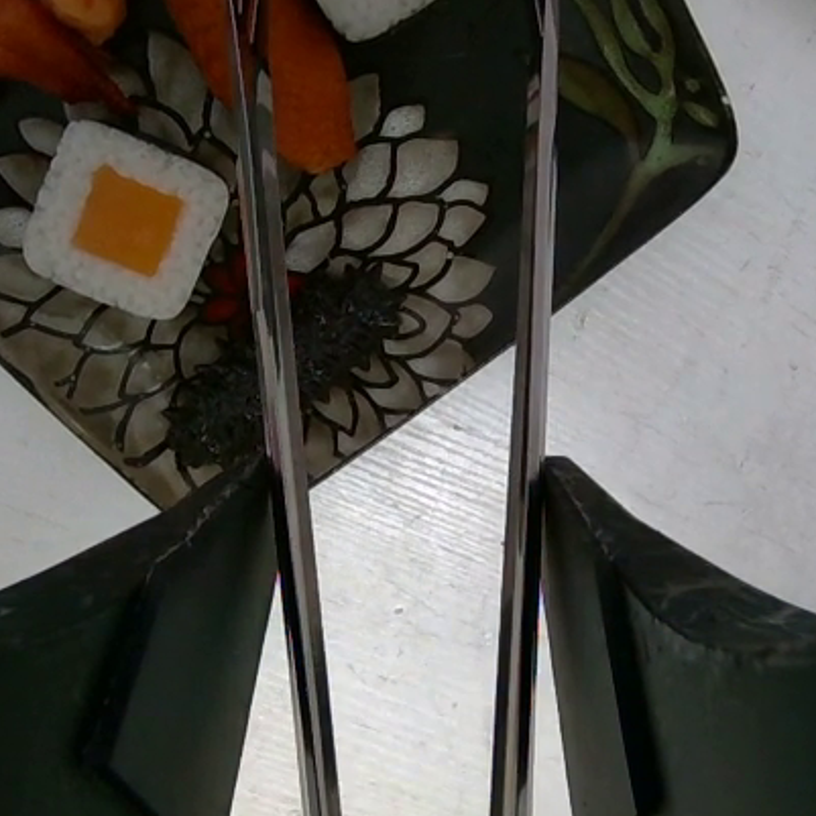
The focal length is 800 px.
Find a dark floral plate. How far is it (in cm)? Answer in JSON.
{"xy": [403, 253], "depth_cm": 22.6}
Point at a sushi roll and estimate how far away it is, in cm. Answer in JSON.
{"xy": [129, 216], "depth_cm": 19.1}
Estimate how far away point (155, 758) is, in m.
0.083
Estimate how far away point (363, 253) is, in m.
0.224
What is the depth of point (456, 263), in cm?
22.7
